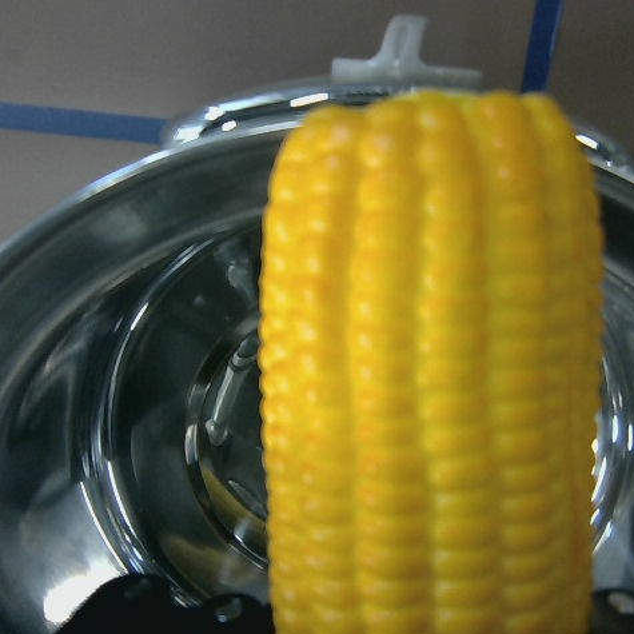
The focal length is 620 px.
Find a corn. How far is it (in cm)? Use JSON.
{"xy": [430, 279], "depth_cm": 8.8}
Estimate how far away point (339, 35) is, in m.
0.233
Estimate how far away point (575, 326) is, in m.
0.095
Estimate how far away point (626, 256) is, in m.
0.134
